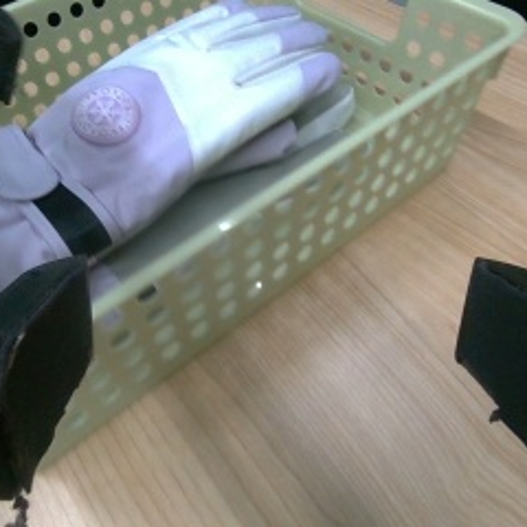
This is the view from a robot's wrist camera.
> If the robot shifts sideways to the camera's right, does it go away from or toward the round embossed badge?
away from
> Suppose the planner flips the frame vertically. Which side, left or right, holds the round embossed badge?
left
> If you read the photo like a line of English text, does the glove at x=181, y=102 come before or after the middle?
before
